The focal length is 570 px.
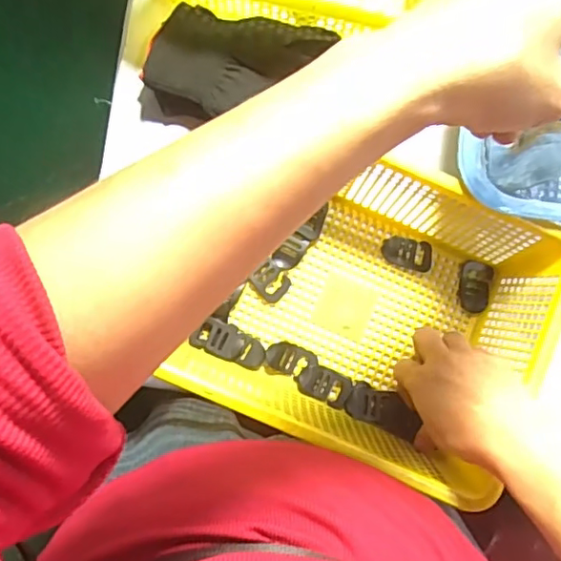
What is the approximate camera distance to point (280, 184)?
0.177 metres

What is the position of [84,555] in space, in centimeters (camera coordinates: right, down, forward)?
(-10.3, 14.5, 30.2)

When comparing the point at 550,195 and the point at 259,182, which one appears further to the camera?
the point at 550,195

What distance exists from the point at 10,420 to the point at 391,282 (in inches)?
14.63

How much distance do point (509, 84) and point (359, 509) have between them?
224 millimetres

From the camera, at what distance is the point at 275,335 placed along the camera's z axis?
1.548 feet

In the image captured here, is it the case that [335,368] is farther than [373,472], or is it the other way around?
[335,368]

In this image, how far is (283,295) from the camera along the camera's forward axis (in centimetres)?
47.4

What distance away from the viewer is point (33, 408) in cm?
15.2

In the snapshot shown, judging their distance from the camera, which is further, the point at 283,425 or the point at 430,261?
the point at 430,261

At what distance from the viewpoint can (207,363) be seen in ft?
1.599

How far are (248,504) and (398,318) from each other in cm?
23.1

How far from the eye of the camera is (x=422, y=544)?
30.4 cm

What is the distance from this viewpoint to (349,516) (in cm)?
30.0

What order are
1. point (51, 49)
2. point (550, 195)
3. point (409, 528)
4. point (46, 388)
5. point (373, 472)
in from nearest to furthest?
point (46, 388) < point (409, 528) < point (373, 472) < point (550, 195) < point (51, 49)

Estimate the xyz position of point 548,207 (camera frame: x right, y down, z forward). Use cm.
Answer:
(18.4, -5.0, 39.4)

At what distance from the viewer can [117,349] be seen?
165 mm

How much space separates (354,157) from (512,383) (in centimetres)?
25.9

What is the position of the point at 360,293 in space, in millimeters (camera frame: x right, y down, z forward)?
(67, 11, 480)

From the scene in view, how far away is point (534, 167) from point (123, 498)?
1.219 ft

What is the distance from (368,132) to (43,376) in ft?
0.397

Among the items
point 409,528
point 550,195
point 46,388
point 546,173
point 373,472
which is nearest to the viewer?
point 46,388

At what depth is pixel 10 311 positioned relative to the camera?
150 millimetres
